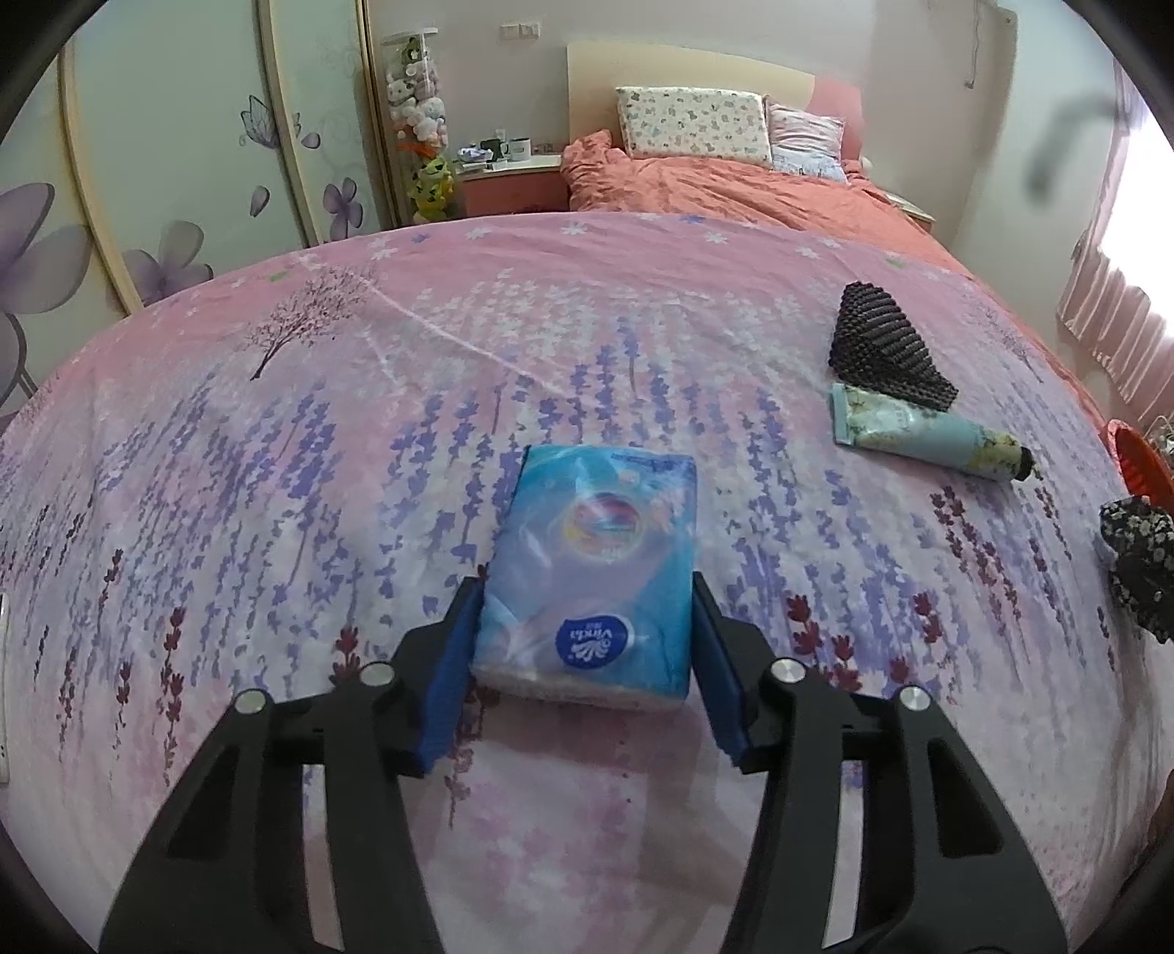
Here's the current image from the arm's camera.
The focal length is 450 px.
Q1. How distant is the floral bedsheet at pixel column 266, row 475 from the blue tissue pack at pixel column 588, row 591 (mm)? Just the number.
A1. 148

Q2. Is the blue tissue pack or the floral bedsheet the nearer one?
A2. blue tissue pack

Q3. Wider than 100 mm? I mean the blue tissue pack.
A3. Nope

